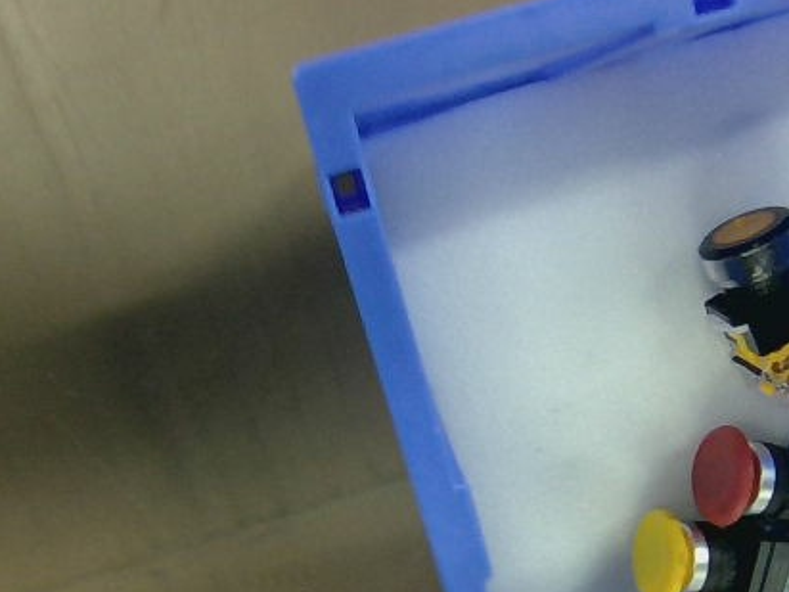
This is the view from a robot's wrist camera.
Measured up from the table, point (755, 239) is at 3.8 cm.
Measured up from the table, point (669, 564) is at 3.7 cm.
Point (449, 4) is 0.0 cm above the table.
